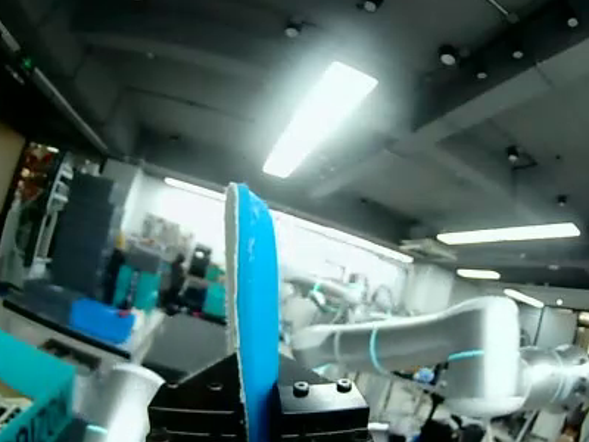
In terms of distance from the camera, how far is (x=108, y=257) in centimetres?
164.1

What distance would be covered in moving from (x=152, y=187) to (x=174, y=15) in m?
3.07

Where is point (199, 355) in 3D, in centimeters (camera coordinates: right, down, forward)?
(-48.9, 70.8, 147.5)

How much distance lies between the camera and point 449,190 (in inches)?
140.14

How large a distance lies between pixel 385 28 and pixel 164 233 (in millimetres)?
4036

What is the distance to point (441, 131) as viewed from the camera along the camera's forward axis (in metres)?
2.31

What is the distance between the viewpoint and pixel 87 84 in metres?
2.76

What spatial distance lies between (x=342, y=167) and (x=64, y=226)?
9.964 feet

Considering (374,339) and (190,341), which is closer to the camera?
(374,339)

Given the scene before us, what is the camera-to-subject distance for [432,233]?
4756mm

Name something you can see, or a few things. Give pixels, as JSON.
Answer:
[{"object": "long blue foam insole", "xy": [252, 326]}]

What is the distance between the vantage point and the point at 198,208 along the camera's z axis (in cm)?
473.7

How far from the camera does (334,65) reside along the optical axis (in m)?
1.61

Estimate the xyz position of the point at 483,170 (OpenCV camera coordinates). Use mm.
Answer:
(1993, -557, 2806)

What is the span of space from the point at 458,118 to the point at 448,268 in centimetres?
418.2

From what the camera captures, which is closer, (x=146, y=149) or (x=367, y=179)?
(x=367, y=179)

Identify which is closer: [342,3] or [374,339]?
[374,339]

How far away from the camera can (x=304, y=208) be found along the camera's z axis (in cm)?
488.6
